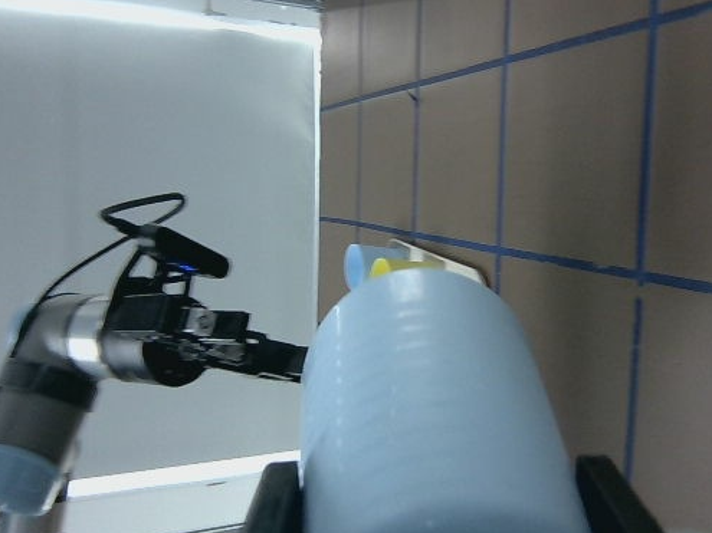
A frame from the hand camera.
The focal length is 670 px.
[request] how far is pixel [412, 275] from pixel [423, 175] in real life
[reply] Taking depth into account, pixel [423, 175] and pixel [412, 275] are 86.4cm apart.
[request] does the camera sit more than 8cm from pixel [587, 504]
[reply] yes
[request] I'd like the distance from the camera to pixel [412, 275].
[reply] The camera depth at pixel [412, 275] is 18.9cm.
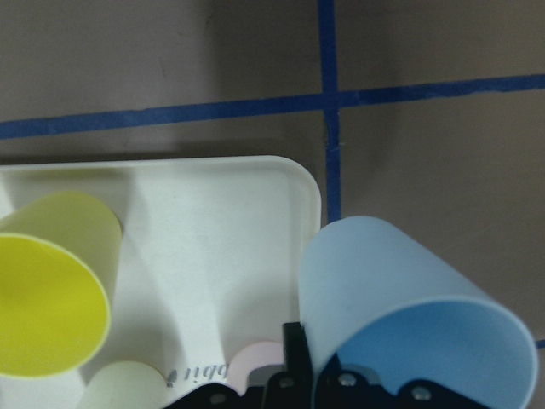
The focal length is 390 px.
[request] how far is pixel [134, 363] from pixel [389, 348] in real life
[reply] Taking depth into account, pixel [389, 348] and pixel [134, 363] are 18.9cm apart.
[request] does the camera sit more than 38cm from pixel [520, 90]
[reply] no
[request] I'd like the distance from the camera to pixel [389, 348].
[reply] The camera depth at pixel [389, 348] is 18.3cm.
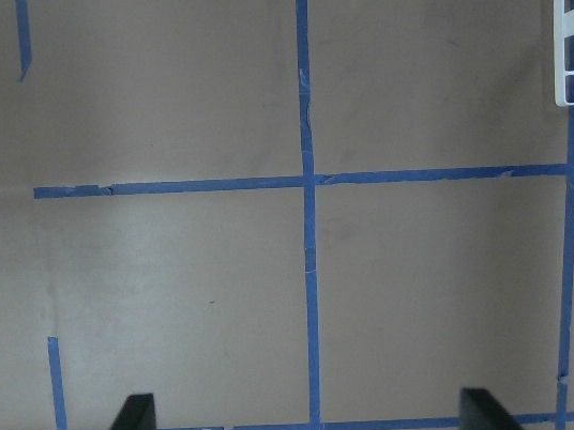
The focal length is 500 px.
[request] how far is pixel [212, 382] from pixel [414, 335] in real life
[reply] Taking depth into account, pixel [414, 335] and pixel [212, 382] are 19.7cm apart.
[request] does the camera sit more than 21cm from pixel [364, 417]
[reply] yes
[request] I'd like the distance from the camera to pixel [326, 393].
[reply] The camera depth at pixel [326, 393] is 47.7cm.
